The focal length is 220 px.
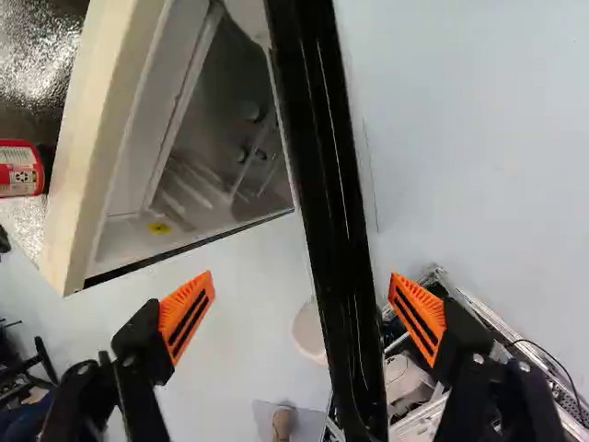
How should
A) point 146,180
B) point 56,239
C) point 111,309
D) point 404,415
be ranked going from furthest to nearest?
1. point 111,309
2. point 404,415
3. point 146,180
4. point 56,239

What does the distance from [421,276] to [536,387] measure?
0.90 m

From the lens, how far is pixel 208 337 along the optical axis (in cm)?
131.7

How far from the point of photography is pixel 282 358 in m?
1.18

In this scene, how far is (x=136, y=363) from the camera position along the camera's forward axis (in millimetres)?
100

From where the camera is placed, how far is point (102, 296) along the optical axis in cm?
157.9

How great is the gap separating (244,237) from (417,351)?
0.85m

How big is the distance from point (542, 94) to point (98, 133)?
3.676ft

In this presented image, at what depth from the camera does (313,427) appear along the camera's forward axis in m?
1.22

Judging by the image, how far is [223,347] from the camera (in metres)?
1.30

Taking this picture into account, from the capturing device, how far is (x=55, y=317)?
6.111ft

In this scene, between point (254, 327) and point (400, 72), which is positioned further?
point (254, 327)

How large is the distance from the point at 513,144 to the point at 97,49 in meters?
1.04

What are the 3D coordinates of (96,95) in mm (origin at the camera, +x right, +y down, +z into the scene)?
(-174, -113, 180)

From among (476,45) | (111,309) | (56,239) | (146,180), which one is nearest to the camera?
(56,239)

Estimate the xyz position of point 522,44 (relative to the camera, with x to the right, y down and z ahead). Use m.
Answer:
(0.696, -0.591, 0.668)

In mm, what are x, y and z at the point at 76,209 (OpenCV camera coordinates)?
(-229, -21, 218)

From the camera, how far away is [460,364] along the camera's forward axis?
0.352 feet

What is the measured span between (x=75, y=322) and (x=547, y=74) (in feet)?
10.35

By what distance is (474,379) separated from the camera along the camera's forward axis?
9.5cm

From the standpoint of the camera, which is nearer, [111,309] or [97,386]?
[97,386]

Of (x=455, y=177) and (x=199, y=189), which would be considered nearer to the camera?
(x=199, y=189)

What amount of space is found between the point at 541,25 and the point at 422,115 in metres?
0.42
